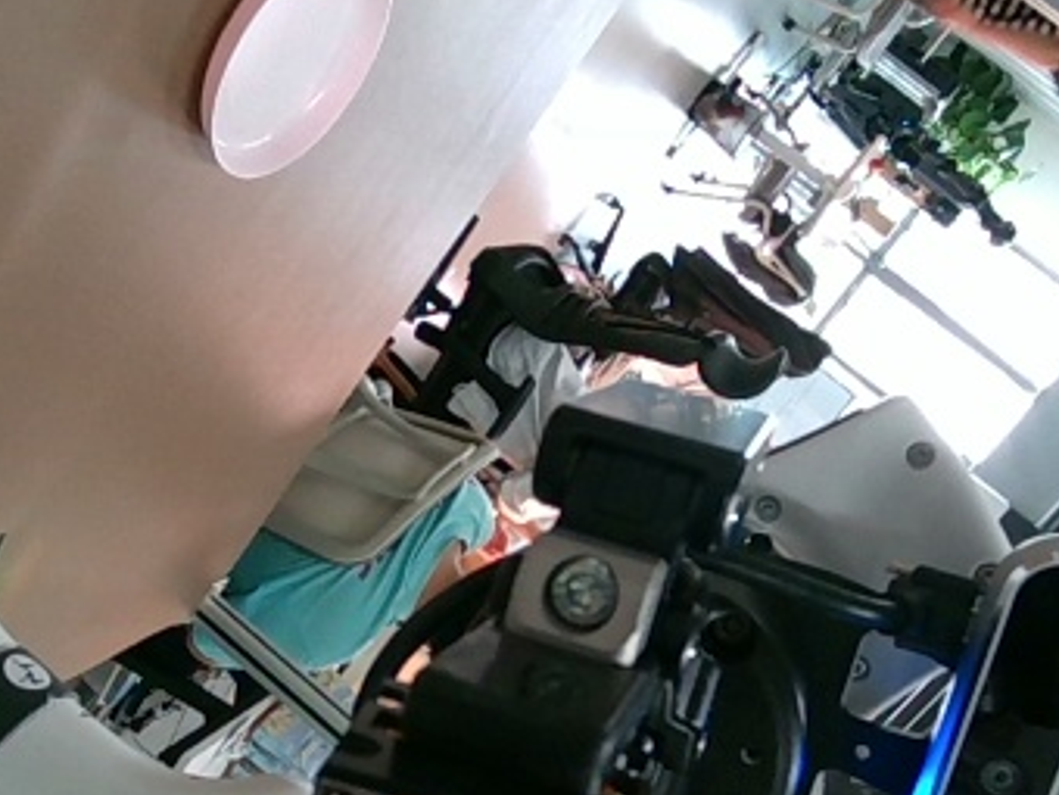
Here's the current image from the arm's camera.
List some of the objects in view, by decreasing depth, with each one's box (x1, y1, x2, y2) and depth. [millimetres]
1. beige chair: [265, 383, 495, 564], 2047 mm
2. teal cloth: [196, 480, 495, 670], 1905 mm

